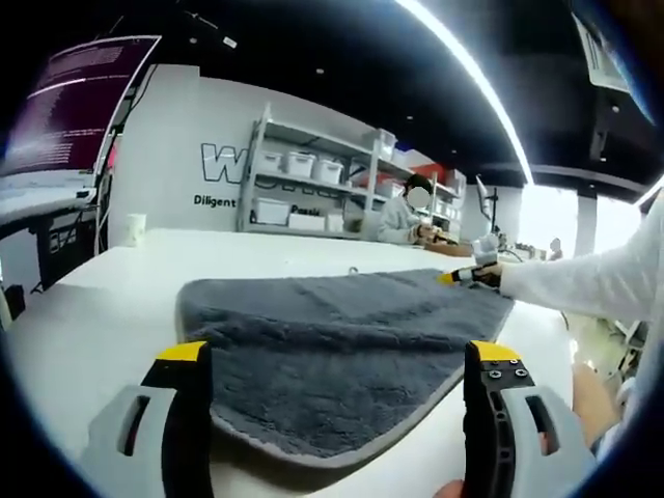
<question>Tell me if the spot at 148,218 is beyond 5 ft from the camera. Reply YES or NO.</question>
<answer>YES</answer>
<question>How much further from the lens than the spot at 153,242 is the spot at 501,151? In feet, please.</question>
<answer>The spot at 501,151 is farther by 8.7 ft.</answer>
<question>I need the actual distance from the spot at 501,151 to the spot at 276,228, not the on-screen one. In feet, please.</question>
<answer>I get 14.4 ft.</answer>
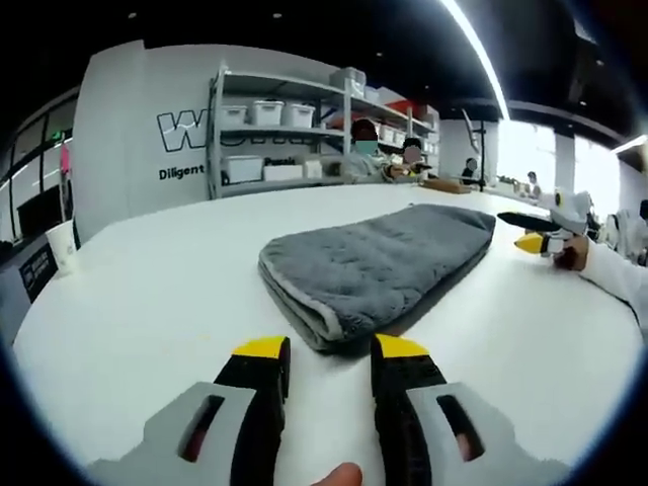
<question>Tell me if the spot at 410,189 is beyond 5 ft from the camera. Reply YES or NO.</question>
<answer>NO</answer>
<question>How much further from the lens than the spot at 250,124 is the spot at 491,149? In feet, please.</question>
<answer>The spot at 491,149 is farther by 7.8 ft.</answer>
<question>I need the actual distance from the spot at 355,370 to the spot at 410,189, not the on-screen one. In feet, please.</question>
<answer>I get 3.7 ft.</answer>
